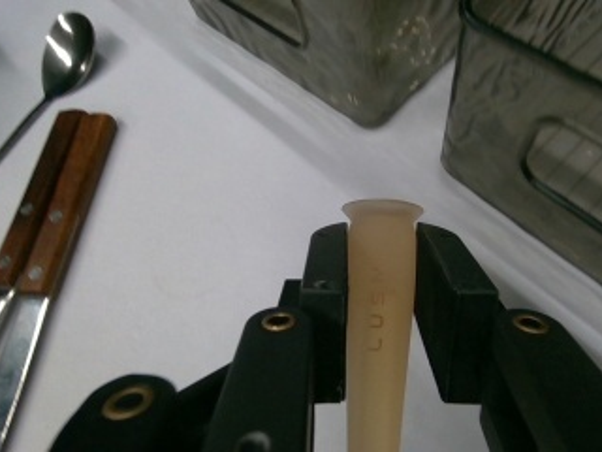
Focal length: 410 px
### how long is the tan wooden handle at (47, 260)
Approximately 3.7 inches

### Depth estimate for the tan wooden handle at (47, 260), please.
Approximately 7.0 inches

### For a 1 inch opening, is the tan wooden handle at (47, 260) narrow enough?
Yes

